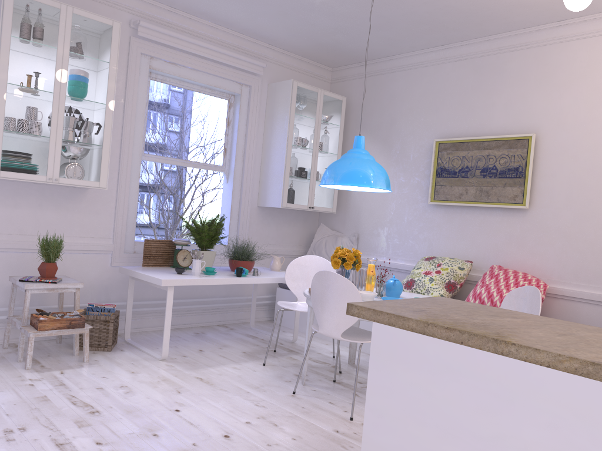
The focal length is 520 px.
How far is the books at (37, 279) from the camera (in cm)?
373.5
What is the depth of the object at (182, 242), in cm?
454.8
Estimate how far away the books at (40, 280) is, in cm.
373.6
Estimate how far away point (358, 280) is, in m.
3.84
